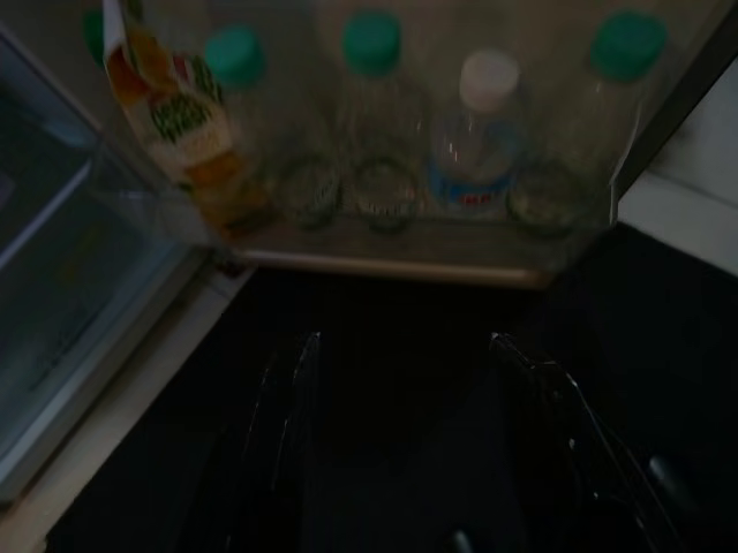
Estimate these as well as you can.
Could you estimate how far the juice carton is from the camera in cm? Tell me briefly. Close to 31.3 centimetres.
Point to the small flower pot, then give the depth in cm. The camera can't see the small flower pot from here.
